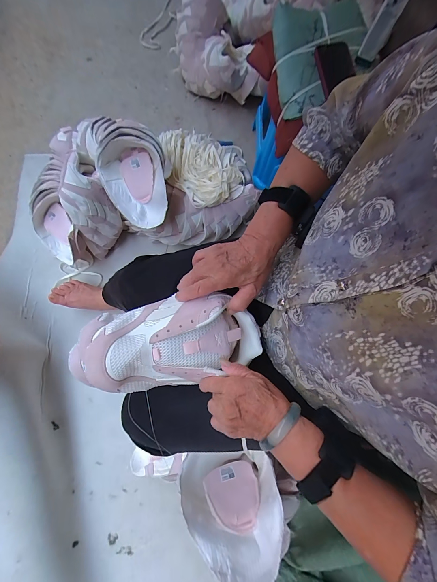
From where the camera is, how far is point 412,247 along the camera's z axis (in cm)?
20.6

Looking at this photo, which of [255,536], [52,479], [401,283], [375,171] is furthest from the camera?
[52,479]

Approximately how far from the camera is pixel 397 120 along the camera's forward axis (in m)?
0.231

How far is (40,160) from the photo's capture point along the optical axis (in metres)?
0.950

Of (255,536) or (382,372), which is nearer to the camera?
(382,372)

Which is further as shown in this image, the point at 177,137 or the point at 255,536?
the point at 177,137

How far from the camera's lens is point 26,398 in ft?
2.182

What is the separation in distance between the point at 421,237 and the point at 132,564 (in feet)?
3.089

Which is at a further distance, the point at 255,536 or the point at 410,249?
the point at 255,536

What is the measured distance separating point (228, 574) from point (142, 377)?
0.252 meters

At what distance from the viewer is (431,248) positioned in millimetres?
195

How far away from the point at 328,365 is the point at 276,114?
676 mm

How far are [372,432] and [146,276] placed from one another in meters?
0.378

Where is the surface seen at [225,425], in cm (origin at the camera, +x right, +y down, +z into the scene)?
(0.9, 16.2, 31.6)

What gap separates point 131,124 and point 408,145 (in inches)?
24.99

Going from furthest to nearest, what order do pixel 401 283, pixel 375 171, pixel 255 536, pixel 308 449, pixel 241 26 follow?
pixel 241 26
pixel 255 536
pixel 308 449
pixel 375 171
pixel 401 283

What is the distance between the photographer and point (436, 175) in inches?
7.79

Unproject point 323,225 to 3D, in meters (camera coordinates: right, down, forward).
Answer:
(0.113, -0.071, 0.283)

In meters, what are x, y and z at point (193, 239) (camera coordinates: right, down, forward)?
(-0.078, -0.160, 0.810)

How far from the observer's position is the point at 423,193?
8.10 inches

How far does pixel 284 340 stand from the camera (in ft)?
1.189

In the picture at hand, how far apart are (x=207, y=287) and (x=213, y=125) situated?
963 mm

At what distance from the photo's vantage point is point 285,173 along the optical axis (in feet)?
1.132
